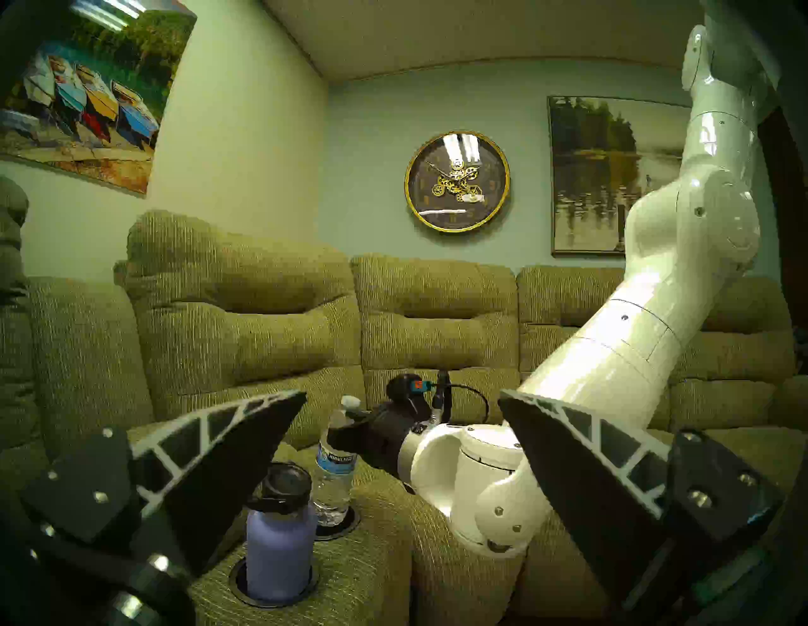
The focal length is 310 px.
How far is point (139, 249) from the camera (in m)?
0.669
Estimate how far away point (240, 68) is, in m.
1.239
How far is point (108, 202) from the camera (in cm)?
79.1
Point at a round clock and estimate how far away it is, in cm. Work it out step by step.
Location: (458, 174)
Edge pixels: (405, 181), (509, 181)
Span in pixels = 509 - 405 = 104 px
Physical span ~ 58.9 cm
Distance from the camera = focal length * physical span / span in pixels = 310 * 58.9 / 104 = 175.6 cm
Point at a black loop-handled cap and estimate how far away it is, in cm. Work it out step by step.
Location: (287, 483)
Edge pixels: (271, 512), (299, 466)
Span in pixels = sqrt((299 - 271)**2 + (512 - 466)**2) = 54 px
Physical span ~ 4.8 cm
Distance from the camera = focal length * physical span / span in pixels = 310 * 4.8 / 54 = 27.6 cm
